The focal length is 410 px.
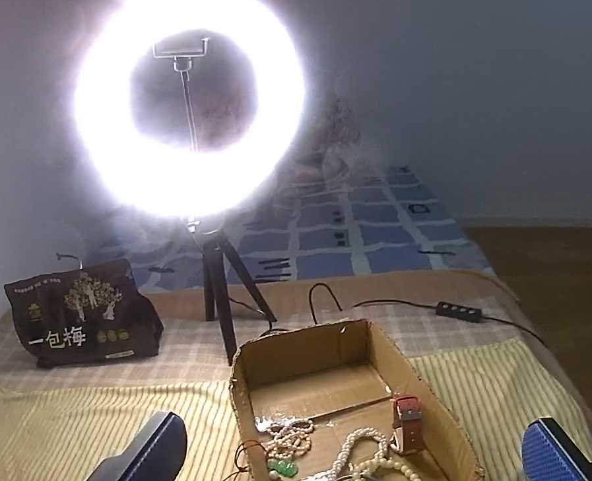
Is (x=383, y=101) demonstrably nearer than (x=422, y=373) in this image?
No

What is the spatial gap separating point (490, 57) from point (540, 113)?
1.188 ft

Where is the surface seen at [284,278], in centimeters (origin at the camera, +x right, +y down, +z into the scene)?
(-2.3, 7.3, 78.1)

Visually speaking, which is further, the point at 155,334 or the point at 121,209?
the point at 121,209

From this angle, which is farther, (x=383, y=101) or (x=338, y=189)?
(x=383, y=101)

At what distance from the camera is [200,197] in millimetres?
503

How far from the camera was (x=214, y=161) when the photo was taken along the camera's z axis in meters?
0.488

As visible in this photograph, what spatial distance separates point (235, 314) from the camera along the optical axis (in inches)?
25.67

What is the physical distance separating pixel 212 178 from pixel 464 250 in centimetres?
58.3

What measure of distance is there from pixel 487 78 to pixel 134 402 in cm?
178.3

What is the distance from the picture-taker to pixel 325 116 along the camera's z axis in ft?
3.956

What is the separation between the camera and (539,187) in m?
1.721

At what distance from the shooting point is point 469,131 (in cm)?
167.2

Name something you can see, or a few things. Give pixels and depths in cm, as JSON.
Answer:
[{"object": "black snack bag", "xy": [84, 313], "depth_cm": 53.7}, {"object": "green pendant", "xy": [288, 469], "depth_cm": 34.6}, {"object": "red-strapped watch", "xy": [406, 422], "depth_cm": 32.5}, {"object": "tripod", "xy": [189, 101], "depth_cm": 46.6}, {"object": "switch", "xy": [456, 309], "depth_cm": 56.6}, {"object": "open cardboard box", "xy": [470, 470], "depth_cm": 27.3}]

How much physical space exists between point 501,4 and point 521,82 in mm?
382

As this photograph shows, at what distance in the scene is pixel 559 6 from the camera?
1.373 meters

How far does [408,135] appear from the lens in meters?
1.711

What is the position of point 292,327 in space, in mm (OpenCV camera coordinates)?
(-7, 128, 593)
